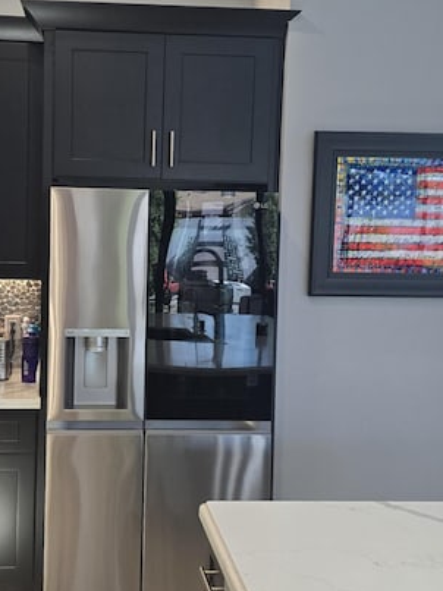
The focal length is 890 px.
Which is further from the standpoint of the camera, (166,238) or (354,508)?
(166,238)

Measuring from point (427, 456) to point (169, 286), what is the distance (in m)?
1.31

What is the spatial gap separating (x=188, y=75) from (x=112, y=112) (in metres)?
0.34

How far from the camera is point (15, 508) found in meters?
3.63

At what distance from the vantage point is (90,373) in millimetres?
3409

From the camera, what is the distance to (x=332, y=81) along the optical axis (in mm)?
3580

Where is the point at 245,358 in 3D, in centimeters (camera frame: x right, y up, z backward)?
(9, -25, -350)

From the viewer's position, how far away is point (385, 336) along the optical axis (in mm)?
3702

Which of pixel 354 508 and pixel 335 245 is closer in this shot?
pixel 354 508

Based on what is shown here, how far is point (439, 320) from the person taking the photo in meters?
3.73

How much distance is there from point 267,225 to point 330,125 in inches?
19.5

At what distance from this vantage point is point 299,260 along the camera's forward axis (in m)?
3.61

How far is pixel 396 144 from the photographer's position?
361 cm

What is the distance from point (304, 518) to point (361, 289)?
64.6 inches

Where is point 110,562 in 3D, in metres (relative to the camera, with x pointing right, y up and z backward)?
(-0.44, -1.05, -3.49)

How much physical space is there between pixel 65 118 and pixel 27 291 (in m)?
1.05

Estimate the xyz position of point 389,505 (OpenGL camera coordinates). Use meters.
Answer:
(0.42, -0.52, -2.29)

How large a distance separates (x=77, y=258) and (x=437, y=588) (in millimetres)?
1955

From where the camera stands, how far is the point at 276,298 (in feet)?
11.5

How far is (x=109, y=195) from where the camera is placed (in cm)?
333
